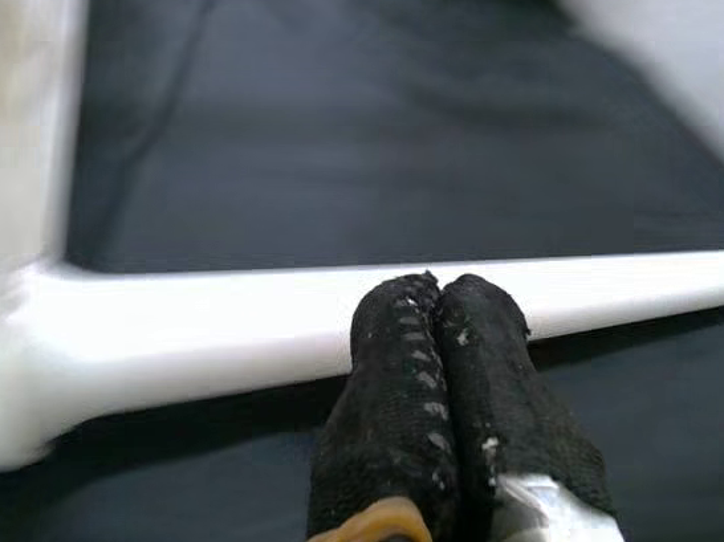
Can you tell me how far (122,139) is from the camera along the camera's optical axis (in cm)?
27.0

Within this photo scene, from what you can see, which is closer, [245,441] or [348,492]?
[348,492]

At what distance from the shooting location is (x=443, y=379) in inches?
2.61

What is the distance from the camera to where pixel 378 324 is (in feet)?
0.24

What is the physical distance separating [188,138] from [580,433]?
0.27 meters

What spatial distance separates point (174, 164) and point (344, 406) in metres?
0.23

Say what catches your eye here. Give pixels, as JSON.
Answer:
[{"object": "tabletop", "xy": [8, 155]}]

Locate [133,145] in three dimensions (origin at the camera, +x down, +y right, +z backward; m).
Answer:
(-0.063, -0.113, -0.268)

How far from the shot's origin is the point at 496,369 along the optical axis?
0.213ft

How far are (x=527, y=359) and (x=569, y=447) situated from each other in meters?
0.01

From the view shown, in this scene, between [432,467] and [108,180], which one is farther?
[108,180]

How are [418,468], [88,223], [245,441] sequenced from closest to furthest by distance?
[418,468]
[245,441]
[88,223]

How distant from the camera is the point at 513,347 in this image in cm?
7.0

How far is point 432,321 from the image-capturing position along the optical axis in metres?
0.08

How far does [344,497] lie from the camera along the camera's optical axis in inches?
2.22

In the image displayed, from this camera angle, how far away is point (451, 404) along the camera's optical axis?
65mm

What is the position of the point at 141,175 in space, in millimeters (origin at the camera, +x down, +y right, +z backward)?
(-45, -103, -252)
